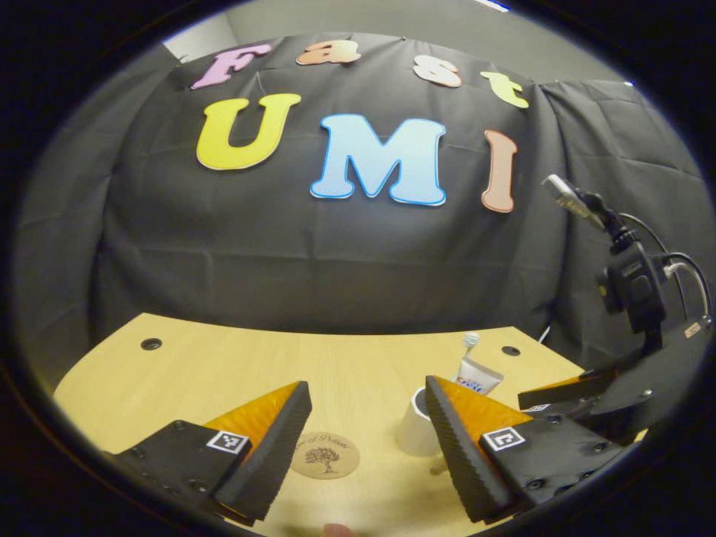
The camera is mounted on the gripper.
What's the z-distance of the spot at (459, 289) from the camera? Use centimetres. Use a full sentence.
The distance between the lens and the spot at (459, 289) is 73.9 cm.
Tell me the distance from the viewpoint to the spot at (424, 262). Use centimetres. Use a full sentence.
Relative to the camera, the spot at (424, 262) sits at a depth of 71.2 cm.
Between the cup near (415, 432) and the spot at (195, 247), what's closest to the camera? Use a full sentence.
Weighing the cup near (415, 432) against the spot at (195, 247) for camera distance, the nearer is the cup near (415, 432).
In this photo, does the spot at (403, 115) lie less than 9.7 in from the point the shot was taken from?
no
